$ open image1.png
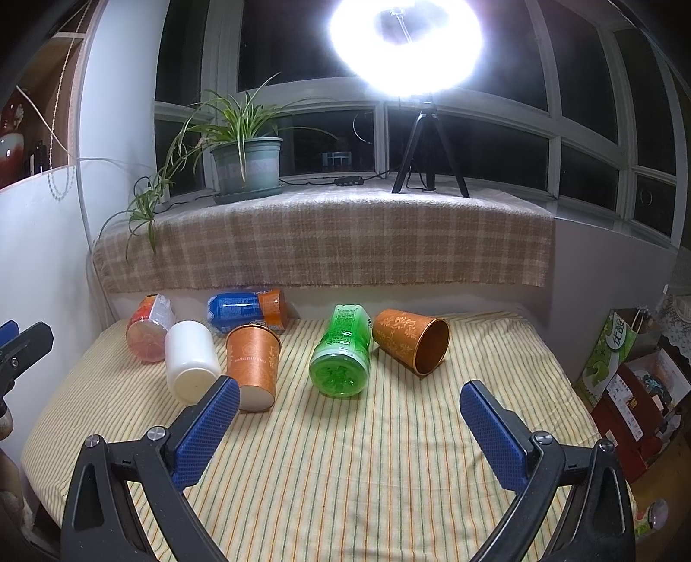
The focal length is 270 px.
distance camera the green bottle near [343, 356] 26.6 centimeters
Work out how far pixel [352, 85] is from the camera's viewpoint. 83.0 centimeters
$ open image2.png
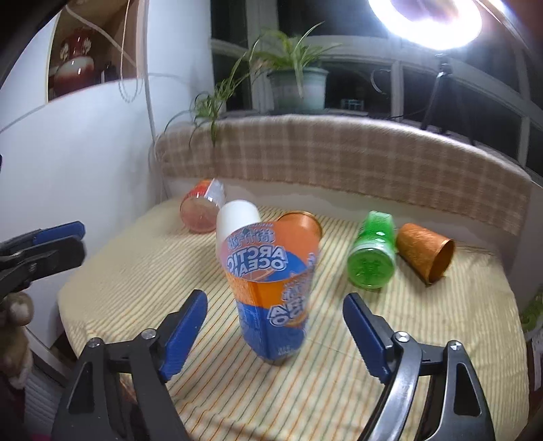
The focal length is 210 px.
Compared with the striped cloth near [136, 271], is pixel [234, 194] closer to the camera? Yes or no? No
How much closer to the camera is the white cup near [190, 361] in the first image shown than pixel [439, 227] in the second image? 6.1 centimeters
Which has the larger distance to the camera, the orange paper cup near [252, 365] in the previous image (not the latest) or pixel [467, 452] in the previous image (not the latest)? The orange paper cup near [252, 365] in the previous image (not the latest)
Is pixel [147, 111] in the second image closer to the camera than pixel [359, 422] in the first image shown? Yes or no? No
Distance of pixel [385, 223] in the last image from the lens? 27.5 centimeters
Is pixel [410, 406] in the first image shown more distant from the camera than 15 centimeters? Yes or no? Yes
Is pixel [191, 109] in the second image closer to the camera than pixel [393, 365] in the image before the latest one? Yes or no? No
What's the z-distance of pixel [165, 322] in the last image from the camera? 7.8 centimeters
